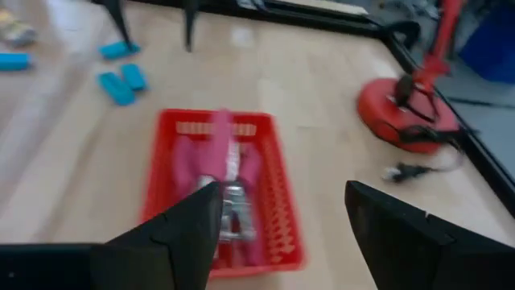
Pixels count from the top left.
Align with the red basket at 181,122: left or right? Left!
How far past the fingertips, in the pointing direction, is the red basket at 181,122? 14.6 centimetres.
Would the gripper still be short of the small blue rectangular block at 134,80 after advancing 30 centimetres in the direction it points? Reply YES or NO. NO
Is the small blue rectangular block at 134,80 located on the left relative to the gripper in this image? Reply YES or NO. YES
